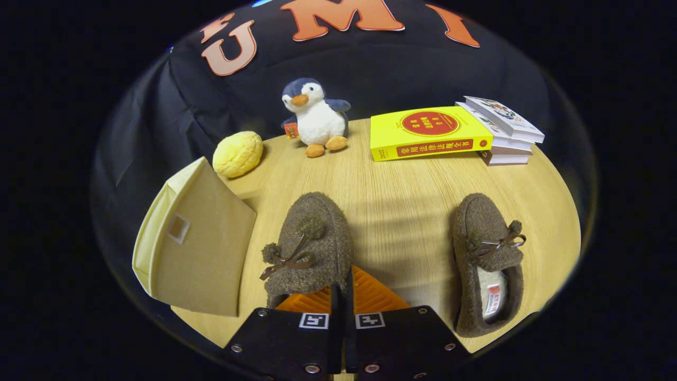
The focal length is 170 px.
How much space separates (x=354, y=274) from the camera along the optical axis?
4.80 inches

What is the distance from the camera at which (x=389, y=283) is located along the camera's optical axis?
20.2 cm

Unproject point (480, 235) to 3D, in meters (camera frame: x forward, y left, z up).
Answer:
(0.140, -0.147, -0.047)

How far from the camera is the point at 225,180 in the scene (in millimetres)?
483

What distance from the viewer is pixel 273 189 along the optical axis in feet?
1.257

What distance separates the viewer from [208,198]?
0.204 meters

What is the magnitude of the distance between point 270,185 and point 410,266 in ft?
1.180

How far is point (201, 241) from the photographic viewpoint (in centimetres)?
17.5

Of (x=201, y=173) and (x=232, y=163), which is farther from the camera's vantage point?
(x=232, y=163)

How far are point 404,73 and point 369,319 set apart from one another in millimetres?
638

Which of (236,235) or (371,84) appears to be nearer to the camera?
(236,235)

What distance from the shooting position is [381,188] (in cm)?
31.0

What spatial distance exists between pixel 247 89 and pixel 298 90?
434 mm

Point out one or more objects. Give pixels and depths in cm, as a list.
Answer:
- desk (402, 201): 28.1 cm

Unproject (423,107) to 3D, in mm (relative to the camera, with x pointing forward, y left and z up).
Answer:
(479, -275, 357)

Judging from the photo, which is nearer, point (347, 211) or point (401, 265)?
point (401, 265)

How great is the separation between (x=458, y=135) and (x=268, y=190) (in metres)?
0.439

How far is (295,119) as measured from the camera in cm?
39.1
